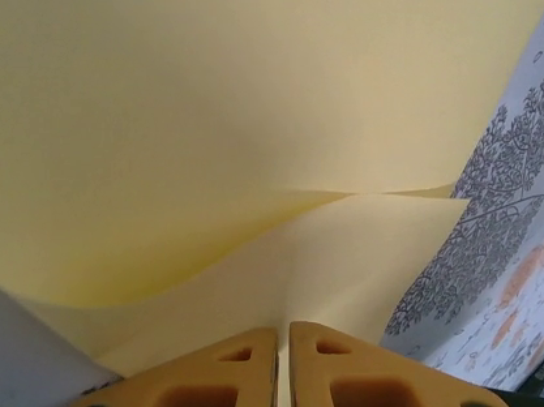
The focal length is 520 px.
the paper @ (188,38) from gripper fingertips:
6.2 cm
